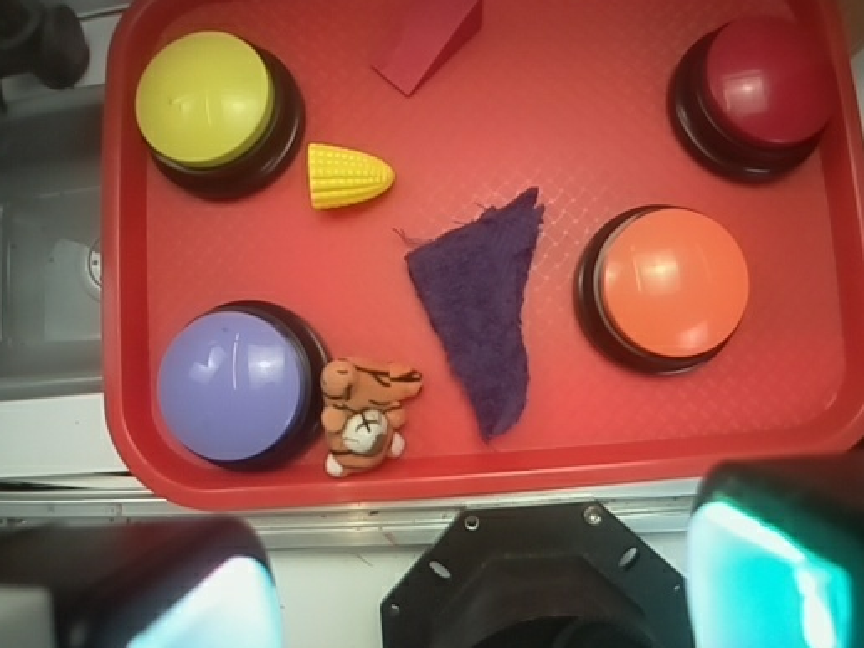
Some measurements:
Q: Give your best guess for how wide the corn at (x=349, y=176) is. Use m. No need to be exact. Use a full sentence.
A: Side to side, the width of the corn at (x=349, y=176) is about 0.03 m.
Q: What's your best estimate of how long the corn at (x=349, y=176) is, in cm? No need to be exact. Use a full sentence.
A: Lengthwise, the corn at (x=349, y=176) comes in at around 4 cm.
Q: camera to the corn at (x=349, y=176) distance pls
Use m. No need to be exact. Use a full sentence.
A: The depth of the corn at (x=349, y=176) is 0.27 m.
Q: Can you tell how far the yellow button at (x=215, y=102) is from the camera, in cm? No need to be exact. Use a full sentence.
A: The range from the camera to the yellow button at (x=215, y=102) is 26 cm.
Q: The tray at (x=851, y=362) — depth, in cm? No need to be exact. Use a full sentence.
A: The estimated depth of the tray at (x=851, y=362) from the camera is 29 cm.
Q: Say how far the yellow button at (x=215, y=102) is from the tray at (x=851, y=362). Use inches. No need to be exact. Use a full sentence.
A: The segment joining the yellow button at (x=215, y=102) and the tray at (x=851, y=362) has a length of 14 in.
